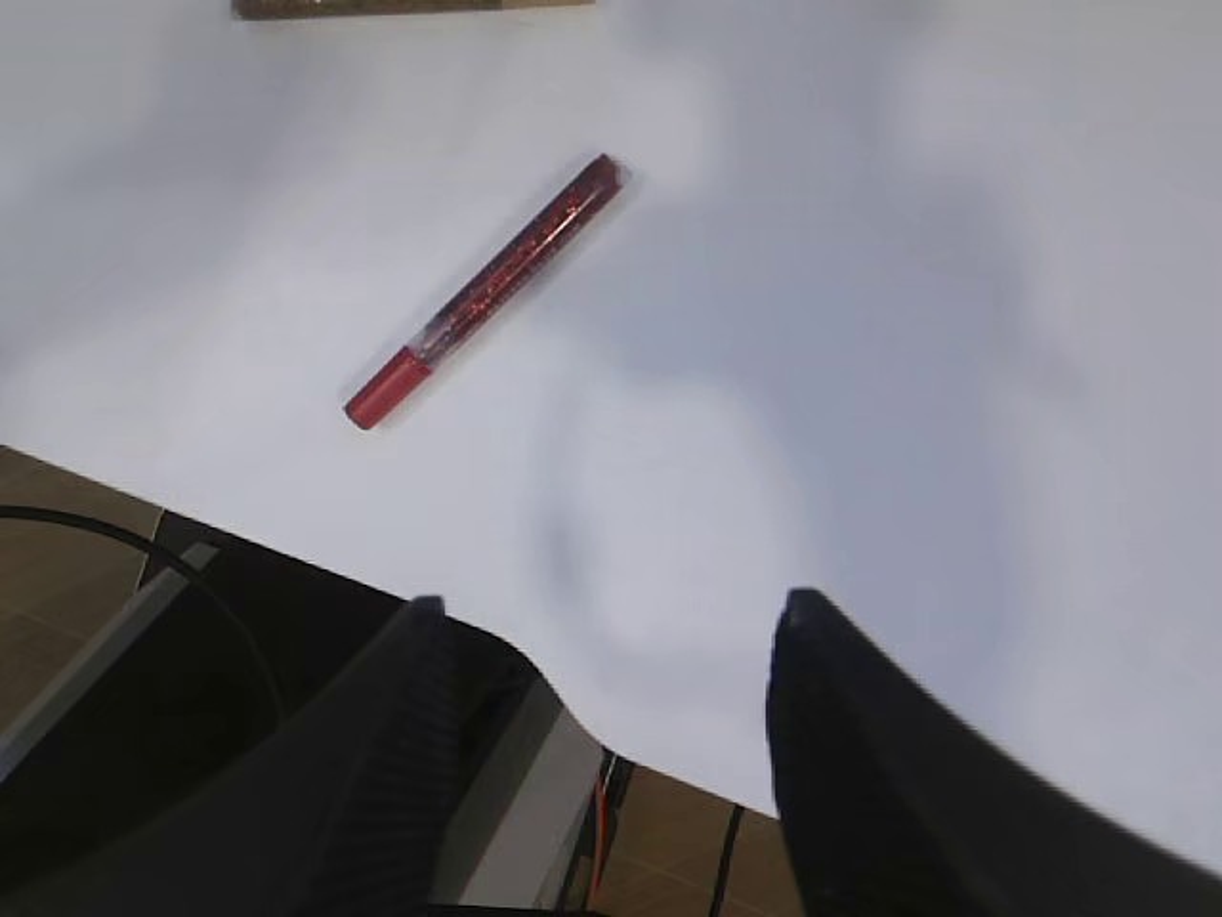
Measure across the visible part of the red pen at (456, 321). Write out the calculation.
True span ≈ 12.9 cm
Edges: (354, 421), (615, 166)
Span in pixels = √((615 − 354)² + (421 − 166)²) = 365 px
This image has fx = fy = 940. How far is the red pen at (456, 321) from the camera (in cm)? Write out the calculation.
Depth = focal length × true span / span in pixels = 940 × 12.9 / 365 = 33.2 cm
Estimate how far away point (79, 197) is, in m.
0.352
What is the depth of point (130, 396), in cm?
35.3
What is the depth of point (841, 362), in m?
0.333
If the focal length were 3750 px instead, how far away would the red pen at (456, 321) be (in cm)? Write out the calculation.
Depth = focal length × true span / span in pixels = 3750 × 12.9 / 365 = 132.5 cm
